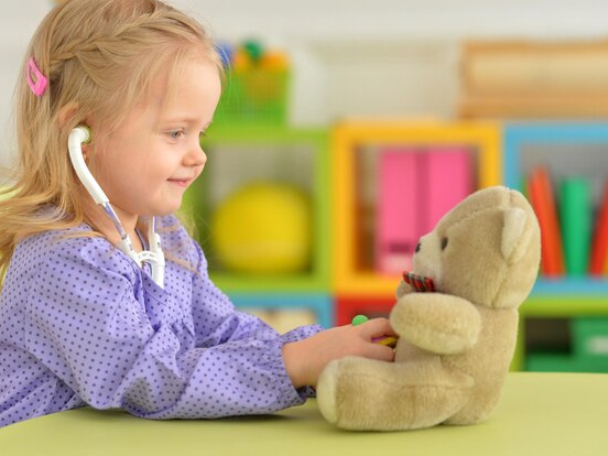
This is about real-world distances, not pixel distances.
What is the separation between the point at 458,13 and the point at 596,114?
50 cm

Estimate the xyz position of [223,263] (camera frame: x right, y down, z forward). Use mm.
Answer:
(-215, 95, 2646)

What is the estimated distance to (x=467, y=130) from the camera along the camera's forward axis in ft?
8.13

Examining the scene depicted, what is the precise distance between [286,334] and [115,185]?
0.23m

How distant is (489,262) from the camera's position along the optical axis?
759 millimetres

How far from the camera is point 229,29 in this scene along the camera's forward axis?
9.28 feet

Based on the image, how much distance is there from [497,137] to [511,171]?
9cm

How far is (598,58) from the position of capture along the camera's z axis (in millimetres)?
2461

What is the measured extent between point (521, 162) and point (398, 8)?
57cm

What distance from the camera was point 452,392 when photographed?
2.48 ft

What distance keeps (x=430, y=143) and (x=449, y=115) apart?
0.26 metres

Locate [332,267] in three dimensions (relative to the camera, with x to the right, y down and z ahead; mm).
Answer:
(71, 100, 2529)

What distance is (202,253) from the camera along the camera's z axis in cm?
122

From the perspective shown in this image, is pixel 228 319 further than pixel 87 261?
Yes

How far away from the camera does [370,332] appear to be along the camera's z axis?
0.85 metres

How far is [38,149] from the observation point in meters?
1.01

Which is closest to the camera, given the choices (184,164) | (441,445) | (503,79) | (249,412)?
(441,445)

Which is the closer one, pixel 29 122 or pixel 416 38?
pixel 29 122

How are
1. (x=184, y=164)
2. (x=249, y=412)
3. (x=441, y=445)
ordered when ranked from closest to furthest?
(x=441, y=445), (x=249, y=412), (x=184, y=164)

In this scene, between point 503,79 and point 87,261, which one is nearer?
point 87,261

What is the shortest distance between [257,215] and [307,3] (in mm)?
671

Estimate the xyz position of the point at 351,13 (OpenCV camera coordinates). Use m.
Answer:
(0.13, -0.60, 2.79)

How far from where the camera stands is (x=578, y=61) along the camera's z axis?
8.12 ft
